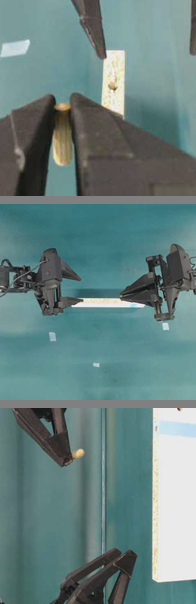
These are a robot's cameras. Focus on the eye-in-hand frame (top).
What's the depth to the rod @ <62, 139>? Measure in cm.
The rod @ <62, 139> sits about 15.6 centimeters away.
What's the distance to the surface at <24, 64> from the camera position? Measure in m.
Its depth is about 0.423 meters.
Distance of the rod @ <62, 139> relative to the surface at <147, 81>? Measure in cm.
Estimated: 24.0 centimeters.
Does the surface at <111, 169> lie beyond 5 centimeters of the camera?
Yes
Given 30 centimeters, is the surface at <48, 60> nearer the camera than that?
No
